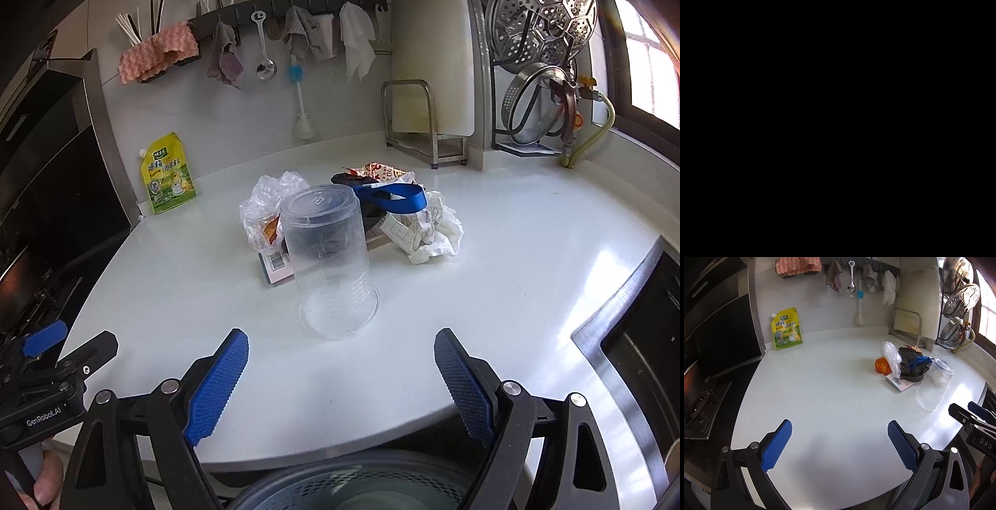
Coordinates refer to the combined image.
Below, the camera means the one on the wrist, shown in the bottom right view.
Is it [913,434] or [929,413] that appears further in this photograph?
[929,413]

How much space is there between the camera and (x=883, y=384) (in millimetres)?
261

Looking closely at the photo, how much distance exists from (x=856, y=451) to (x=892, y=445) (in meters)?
0.055

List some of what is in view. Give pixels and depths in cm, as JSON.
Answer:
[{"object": "worktop", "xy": [824, 393], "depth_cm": 24.5}]

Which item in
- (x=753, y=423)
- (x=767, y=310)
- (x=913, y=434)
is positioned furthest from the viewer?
(x=767, y=310)

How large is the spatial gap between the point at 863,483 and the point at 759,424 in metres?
0.201

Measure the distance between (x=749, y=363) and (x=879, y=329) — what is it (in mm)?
671

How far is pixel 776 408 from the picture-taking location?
213 mm

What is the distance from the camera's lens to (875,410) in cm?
20.7

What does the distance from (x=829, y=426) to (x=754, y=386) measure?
9.66 inches

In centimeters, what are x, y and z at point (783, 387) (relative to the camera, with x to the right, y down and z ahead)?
(-13.4, 0.1, 26.4)

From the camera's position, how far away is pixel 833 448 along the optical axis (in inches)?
6.12

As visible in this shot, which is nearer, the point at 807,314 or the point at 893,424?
the point at 893,424

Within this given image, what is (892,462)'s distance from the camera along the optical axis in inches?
5.17

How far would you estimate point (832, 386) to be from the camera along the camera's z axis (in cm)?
26.1

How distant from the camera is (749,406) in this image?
0.215 m

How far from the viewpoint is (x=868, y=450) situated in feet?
0.493

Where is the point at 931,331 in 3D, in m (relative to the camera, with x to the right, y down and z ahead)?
(0.376, -0.229, 0.345)
